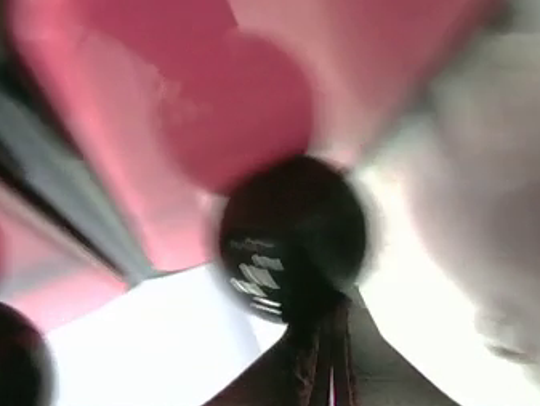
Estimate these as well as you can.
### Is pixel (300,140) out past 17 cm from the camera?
no

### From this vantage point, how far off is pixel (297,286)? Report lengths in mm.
Roughly 114 mm.

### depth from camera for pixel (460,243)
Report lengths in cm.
Somewhere near 13.6 cm.

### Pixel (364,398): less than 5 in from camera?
yes

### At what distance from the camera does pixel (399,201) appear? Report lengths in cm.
Close to 15.9 cm.

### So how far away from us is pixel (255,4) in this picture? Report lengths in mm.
Roughly 72 mm.

